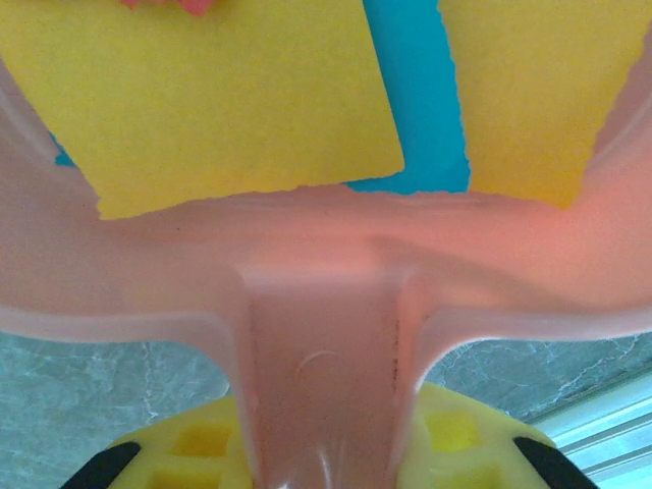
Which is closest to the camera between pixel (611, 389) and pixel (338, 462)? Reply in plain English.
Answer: Between pixel (611, 389) and pixel (338, 462), the one closer to the camera is pixel (338, 462).
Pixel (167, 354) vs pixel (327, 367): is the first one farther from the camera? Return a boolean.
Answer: True
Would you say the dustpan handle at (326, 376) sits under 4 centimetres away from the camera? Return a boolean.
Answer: False
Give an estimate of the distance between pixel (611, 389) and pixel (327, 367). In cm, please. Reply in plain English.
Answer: A string stretched from pixel (611, 389) to pixel (327, 367) would measure 16.5 centimetres.
